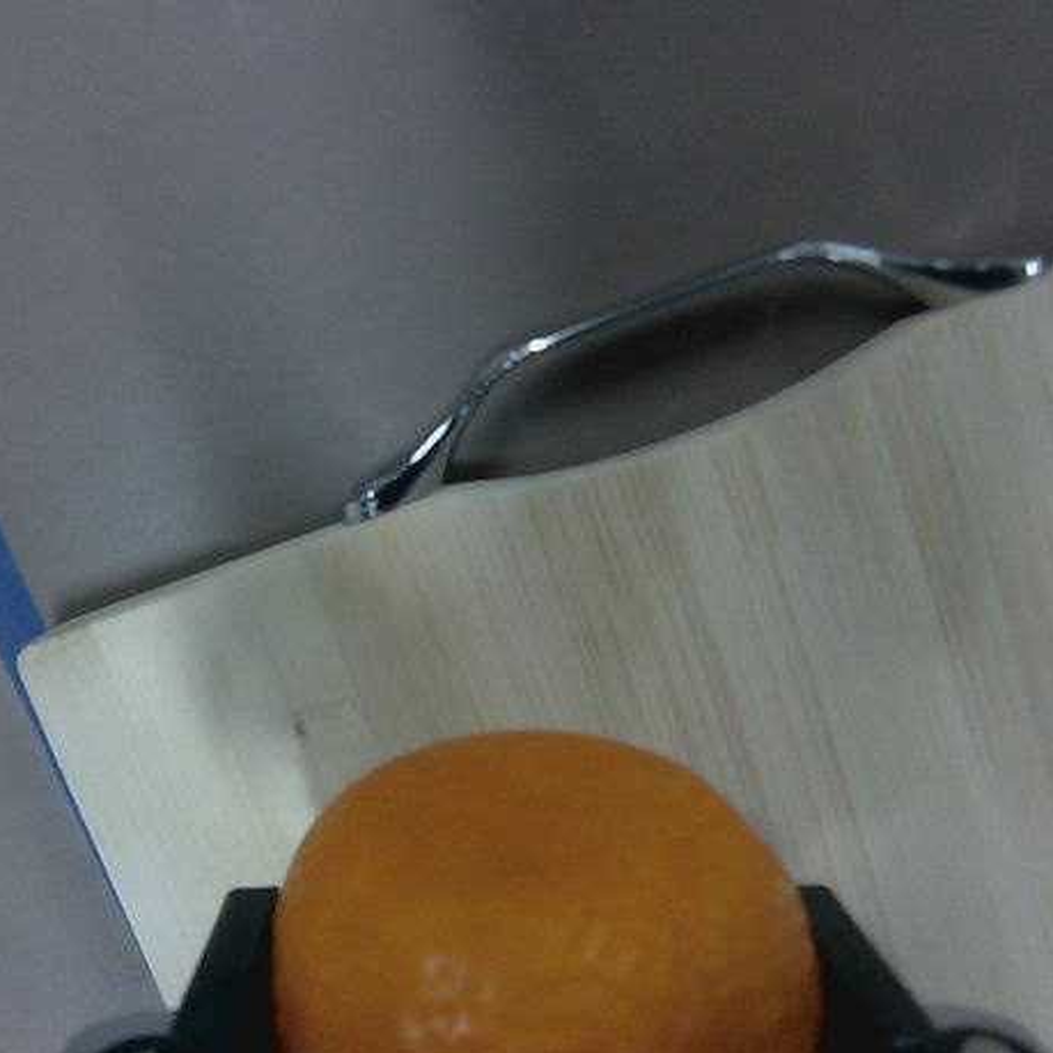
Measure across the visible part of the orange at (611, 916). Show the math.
Physical size: about 6.5 cm
Edges: (278, 916), (804, 916)
Size in the image = 804 - 278 = 526 px
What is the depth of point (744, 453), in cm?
17.4
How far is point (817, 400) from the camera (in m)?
0.17
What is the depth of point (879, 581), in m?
0.18
